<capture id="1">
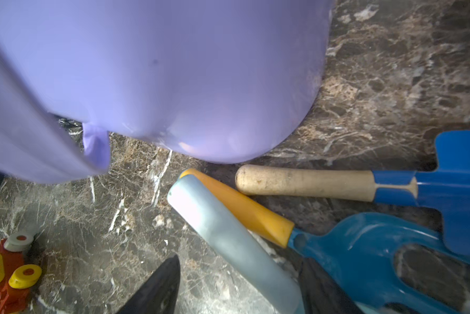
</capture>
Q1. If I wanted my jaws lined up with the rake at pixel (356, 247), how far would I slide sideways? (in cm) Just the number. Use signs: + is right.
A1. +7.1

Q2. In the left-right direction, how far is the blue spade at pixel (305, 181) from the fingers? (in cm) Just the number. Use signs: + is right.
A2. +4.4

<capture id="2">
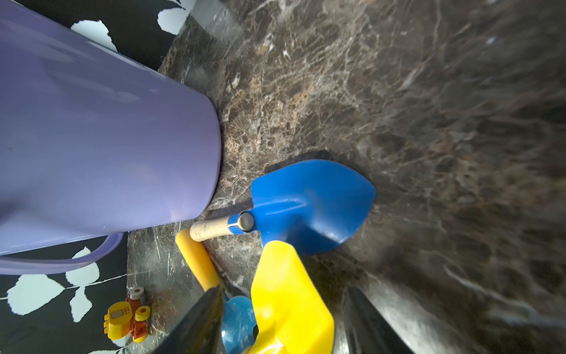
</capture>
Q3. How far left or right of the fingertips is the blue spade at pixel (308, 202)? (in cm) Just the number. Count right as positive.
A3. +1.8

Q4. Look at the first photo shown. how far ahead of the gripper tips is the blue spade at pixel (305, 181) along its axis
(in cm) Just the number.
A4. 3.8

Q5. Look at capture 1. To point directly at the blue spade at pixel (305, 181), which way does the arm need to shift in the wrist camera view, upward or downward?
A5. up

